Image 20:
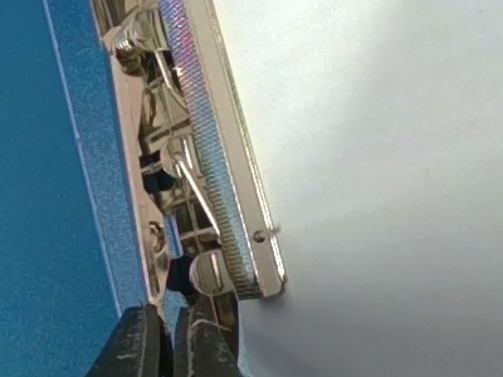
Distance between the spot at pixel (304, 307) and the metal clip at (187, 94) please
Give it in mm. 42
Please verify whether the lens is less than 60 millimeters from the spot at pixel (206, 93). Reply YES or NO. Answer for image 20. NO
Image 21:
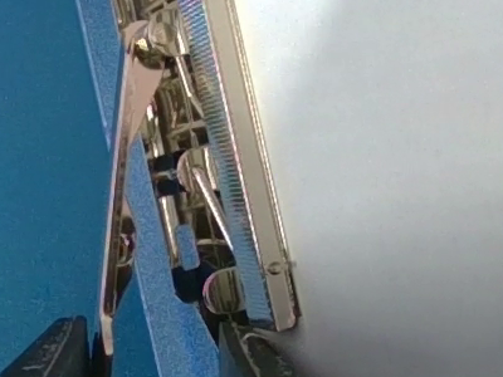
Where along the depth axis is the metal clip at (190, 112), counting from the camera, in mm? 135
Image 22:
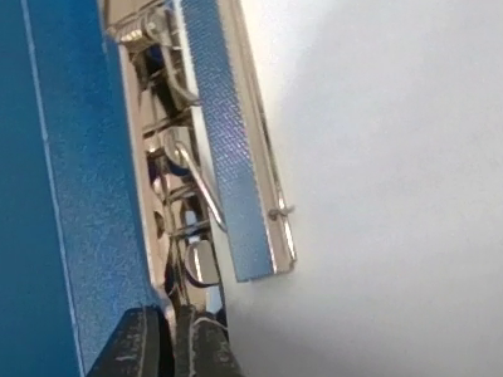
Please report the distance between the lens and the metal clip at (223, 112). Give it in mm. 137
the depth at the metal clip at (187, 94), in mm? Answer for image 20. 143
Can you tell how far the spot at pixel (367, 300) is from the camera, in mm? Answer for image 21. 119
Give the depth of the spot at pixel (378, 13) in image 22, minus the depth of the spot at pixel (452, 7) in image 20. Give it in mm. 27
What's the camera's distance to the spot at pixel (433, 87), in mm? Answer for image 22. 127
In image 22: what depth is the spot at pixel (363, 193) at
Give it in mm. 130
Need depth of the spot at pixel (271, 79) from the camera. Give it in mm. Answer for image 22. 139
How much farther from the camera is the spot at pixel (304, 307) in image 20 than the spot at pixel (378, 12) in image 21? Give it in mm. 25
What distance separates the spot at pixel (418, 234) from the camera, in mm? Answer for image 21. 109
